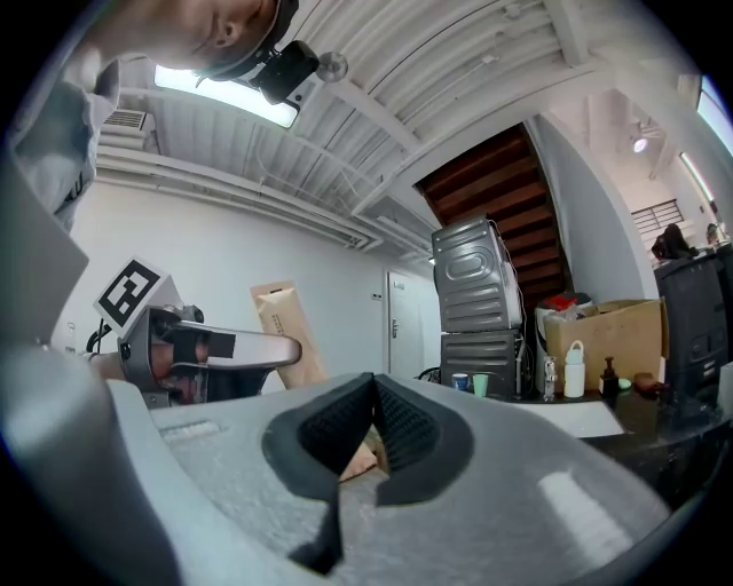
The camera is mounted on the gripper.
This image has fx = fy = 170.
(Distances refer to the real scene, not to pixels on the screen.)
Can you measure the point at 414,329 to the point at 359,291? Roughly is fine.
About 1.4 m.
Checking: how far is the point at 466,145 from my camera right now? Roughly is fine.
About 1.2 m.
Please estimate how far the point at 451,272 lies from the point at 410,278. Roughly is fine.
About 2.3 m.
So how far away from us is the point at 410,278 in this picture? Roughly is fine.
About 3.5 m.
